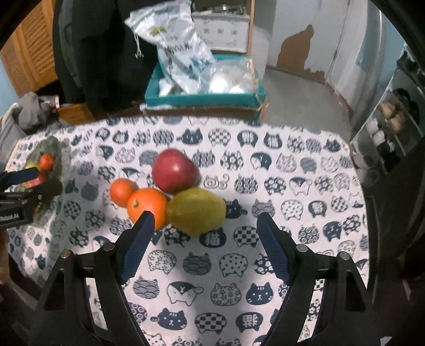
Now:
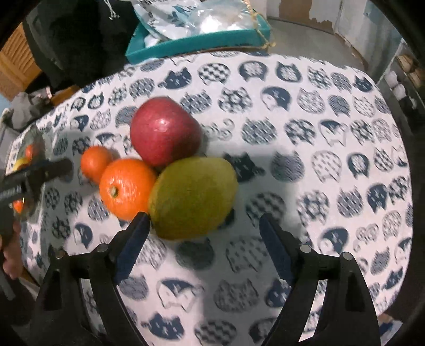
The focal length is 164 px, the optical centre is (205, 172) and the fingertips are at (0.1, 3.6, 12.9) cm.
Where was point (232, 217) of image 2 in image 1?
[224, 240]
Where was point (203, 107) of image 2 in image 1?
[209, 163]
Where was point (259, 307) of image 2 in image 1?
[242, 303]
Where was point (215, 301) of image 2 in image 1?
[211, 298]
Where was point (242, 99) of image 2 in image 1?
[237, 160]
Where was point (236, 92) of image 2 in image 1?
[233, 154]
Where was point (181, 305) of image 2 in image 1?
[185, 302]
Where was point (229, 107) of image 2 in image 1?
[227, 165]
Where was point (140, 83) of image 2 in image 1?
[162, 133]
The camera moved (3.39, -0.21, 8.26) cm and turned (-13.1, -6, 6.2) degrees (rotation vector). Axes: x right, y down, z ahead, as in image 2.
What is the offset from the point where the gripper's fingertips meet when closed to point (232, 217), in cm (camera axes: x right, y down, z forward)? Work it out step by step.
Match in image 1: (224, 240)
Lens distortion: too large to triangulate
Depth by eye ≈ 15.7 cm
Right of the camera = (x − centre x) × depth / focal length = (232 − 205) × 15.7 / 164 = 2.6 cm
Down from the camera = (y − centre y) × depth / focal length = (217 − 172) × 15.7 / 164 = 4.3 cm
Offset = (right, down, depth) − fingertips = (2.6, 4.3, 15.7) − (0.1, 3.6, 12.9) = (2.5, 0.7, 2.8) cm
If I closed now, would that point be between the fingertips? no
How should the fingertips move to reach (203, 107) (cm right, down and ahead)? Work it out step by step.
Match in image 1: (209, 163)
Lens distortion: small
Without the rotation = (209, 163) rotated by (13.1, 6, -6.2) degrees = (224, 123)
Shift in x = 224 − 203 = 21 px
Pixels from centre = 224 − 205 = 19 px
Depth = (focal length × move right − pixels from centre × move ahead) / shift = (164 × 3.39 − 19 × 8.26) / 21 = (555.96 − 156.94) / 21 = 399.02 / 21 = 19.0 cm
Right of the camera ≈ -0.2 cm
Down from the camera ≈ -7.8 cm
Offset = (right, down, depth) − fingertips = (-0.2, -7.8, 19.0) − (0.1, 3.6, 12.9) = (-0.3, -11.4, 6.1) cm
If I closed now, would that point be between the fingertips? no
